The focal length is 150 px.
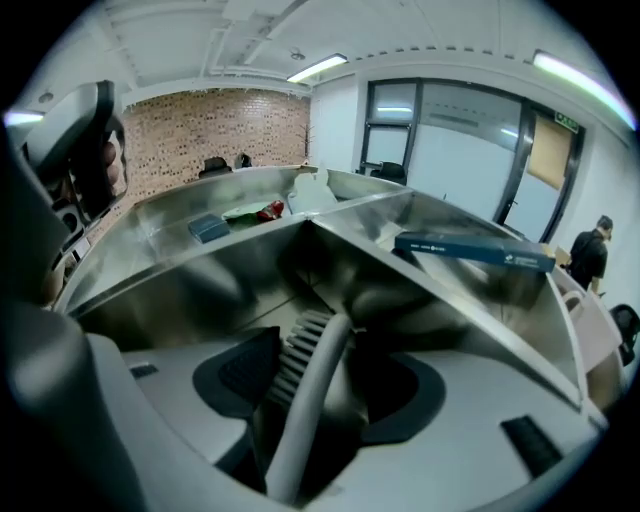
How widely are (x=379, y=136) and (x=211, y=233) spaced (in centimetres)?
335.0

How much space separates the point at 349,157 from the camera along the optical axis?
2.759 meters

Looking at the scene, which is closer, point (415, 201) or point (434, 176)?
point (415, 201)

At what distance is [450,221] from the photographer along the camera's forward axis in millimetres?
200

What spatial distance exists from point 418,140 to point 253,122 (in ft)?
10.319

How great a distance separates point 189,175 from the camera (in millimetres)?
2194

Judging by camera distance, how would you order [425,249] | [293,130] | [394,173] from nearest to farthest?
[425,249] → [394,173] → [293,130]

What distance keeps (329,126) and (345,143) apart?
606mm

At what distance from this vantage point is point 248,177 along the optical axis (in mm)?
358

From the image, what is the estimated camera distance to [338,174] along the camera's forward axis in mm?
337

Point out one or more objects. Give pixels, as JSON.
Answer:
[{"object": "grey comb", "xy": [317, 345]}]

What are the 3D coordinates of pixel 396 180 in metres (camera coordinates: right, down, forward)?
(0.970, -0.923, 1.655)

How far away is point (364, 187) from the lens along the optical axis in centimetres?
30.5

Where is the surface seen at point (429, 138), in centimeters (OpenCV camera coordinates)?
(180.5, -189.1, 176.7)

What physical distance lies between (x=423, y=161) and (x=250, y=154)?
3.344m

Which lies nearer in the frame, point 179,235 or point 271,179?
point 179,235

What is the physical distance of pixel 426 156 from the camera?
194.2 centimetres

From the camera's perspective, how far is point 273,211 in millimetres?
295
